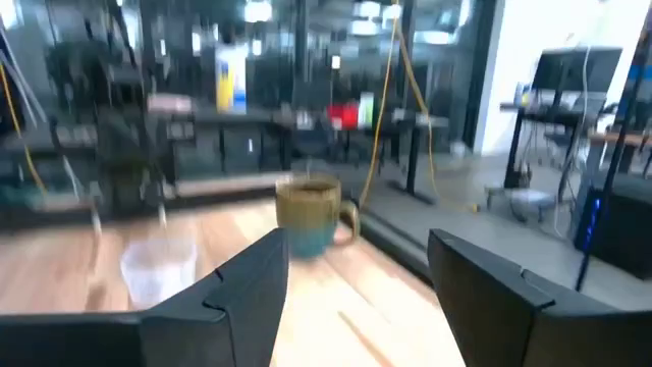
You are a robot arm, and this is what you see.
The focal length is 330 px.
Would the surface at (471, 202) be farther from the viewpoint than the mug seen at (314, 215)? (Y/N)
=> Y.
